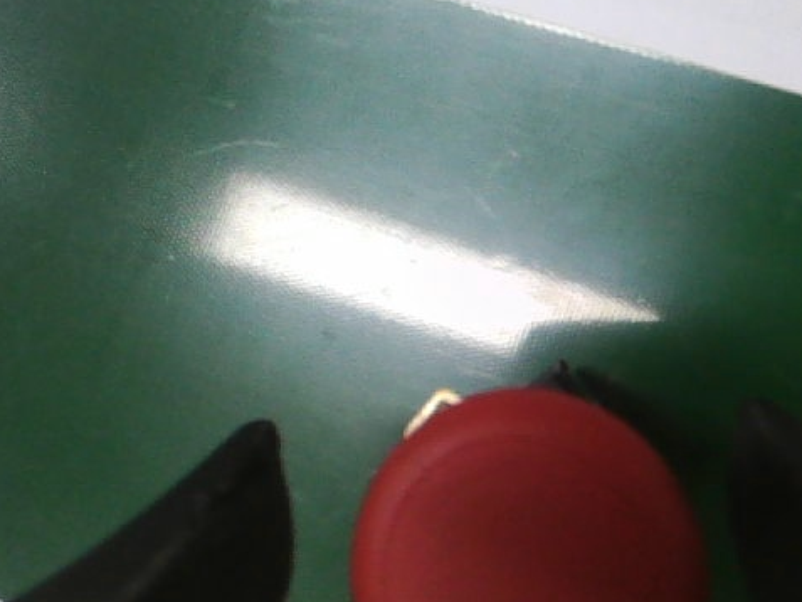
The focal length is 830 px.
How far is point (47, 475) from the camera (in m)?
0.172
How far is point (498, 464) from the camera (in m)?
0.090
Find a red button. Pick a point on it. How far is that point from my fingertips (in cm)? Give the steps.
Where the fingertips would meet: at (520, 477), depth ≈ 11.7 cm
Red button: at (528, 530), depth ≈ 8.9 cm
Ahead = object depth − fingertip depth = 8.9 − 11.7 = -2.8 cm
Right of the fingertips ≈ 0.0 cm
Down from the fingertips ≈ -0.2 cm
Distance = √(ahead² + right² + down²) = √((-2.8)² + 0.0² + (-0.2)²) = 2.8 cm
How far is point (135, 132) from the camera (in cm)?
18.0
